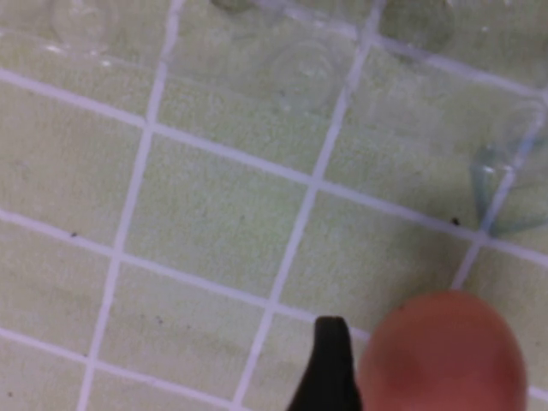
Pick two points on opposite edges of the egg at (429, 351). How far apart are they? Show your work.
Actual size ≈ 3.8 cm
Opposite edges: (365, 351), (520, 351)
Size in pixels = 520 − 365 = 155 px
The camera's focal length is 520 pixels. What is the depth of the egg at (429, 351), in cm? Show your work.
Distance from the camera = focal length × actual size ÷ size in pixels = 520 × 3.8 ÷ 155 = 12.7 cm
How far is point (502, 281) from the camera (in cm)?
15.4
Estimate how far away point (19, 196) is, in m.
0.154
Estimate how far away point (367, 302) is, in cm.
15.8
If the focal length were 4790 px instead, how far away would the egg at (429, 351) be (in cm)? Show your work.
Distance from the camera = focal length × actual size ÷ size in pixels = 4790 × 3.8 ÷ 155 = 117.4 cm
